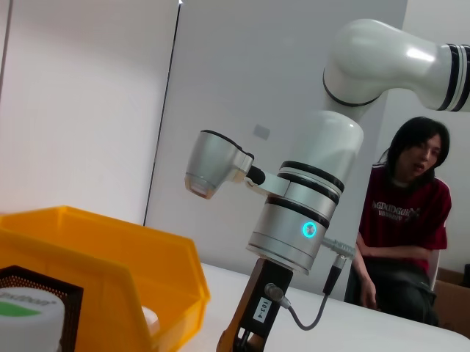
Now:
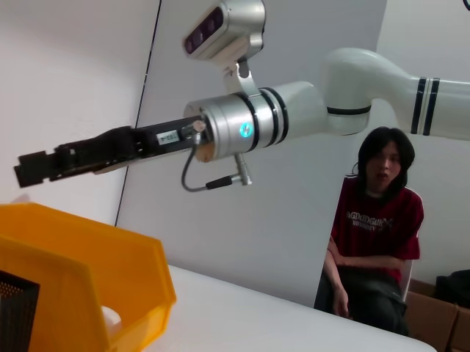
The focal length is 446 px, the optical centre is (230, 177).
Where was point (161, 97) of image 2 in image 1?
[184, 97]
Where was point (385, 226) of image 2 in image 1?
[412, 216]
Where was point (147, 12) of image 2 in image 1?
[168, 13]
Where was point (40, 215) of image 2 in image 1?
[75, 219]
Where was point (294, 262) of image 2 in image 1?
[323, 256]
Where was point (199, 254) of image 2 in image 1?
[227, 251]
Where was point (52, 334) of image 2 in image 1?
[95, 335]
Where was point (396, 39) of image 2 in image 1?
[416, 25]
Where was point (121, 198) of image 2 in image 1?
[149, 197]
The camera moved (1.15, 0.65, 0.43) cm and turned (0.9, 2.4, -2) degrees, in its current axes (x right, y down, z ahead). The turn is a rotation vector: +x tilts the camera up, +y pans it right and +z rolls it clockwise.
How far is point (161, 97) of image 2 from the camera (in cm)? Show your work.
Same point in image 1: (184, 97)
Lens distortion: small
With the camera's turn undone = (184, 97) rotated by (-0.9, -2.4, 2) degrees = (168, 102)
Disparity in x = 168 − 161 = 7 px, too small to triangulate
Depth by eye ≈ 81.9 cm
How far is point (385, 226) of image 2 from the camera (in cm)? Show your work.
Same point in image 1: (412, 216)
Lens distortion: small
With the camera's turn undone = (412, 216) rotated by (-0.9, -2.4, 2) degrees = (389, 228)
Disparity in x = 389 − 385 = 4 px, too small to triangulate
Depth by eye ≈ 178.0 cm
